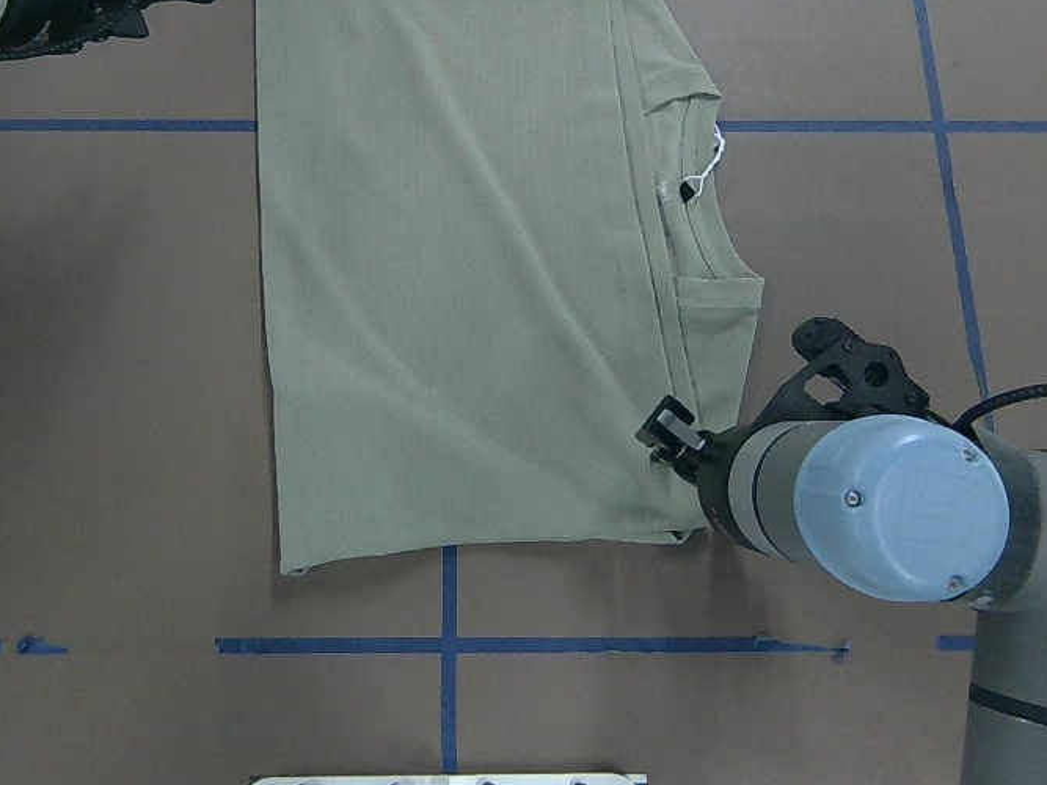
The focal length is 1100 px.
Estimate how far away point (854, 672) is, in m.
0.754
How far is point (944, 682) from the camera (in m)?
0.752
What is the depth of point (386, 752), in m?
0.733
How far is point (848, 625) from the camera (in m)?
0.765
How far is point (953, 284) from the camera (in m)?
0.855
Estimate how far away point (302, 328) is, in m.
0.821
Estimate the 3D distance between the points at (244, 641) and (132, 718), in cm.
8.5
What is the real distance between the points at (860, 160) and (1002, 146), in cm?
11.8
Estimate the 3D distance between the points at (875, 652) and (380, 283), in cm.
43.8
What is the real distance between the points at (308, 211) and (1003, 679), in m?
0.564
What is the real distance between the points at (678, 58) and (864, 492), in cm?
52.8
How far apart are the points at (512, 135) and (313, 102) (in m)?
0.164
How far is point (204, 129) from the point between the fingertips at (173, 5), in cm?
14.5
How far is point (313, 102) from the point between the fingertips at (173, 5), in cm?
15.4
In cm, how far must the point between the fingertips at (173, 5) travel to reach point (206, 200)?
16.7
